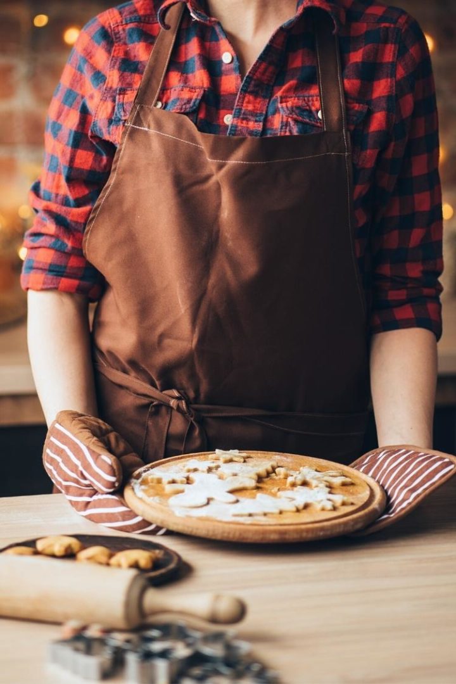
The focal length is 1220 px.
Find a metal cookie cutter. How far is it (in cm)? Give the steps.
Pixel: (83, 656)
Endpoints: (49, 647), (113, 664)
Size in pixels = √((113 - 49)² + (664 - 647)²) = 66 px
True size ≈ 5.3 cm
Distance = focal length · true size / size in pixels = 1220 · 5.3 / 66 = 98.0 cm
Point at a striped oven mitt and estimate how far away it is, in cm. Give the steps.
Pixel: (94, 470)
Endpoints: (58, 413), (135, 532)
Size in pixels = √((135 - 58)² + (532 - 413)²) = 142 px
True size ≈ 14.6 cm
Distance = focal length · true size / size in pixels = 1220 · 14.6 / 142 = 125.4 cm
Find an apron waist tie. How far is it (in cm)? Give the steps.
Pixel: (230, 411)
Endpoints: (96, 368), (363, 432)
Size in pixels = √((363 - 96)² + (432 - 368)²) = 275 px
True size ≈ 33.3 cm
Distance = focal length · true size / size in pixels = 1220 · 33.3 / 275 = 147.7 cm
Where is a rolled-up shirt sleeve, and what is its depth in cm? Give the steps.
Pixel: (409, 199)
Endpoints: (401, 327), (414, 21)
Size in pixels = √((414 - 401)² + (327 - 21)²) = 306 px
True size ≈ 38.3 cm
Distance = focal length · true size / size in pixels = 1220 · 38.3 / 306 = 152.7 cm
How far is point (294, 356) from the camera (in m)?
1.478
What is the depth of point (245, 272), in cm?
143.1
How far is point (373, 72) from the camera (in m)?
1.477
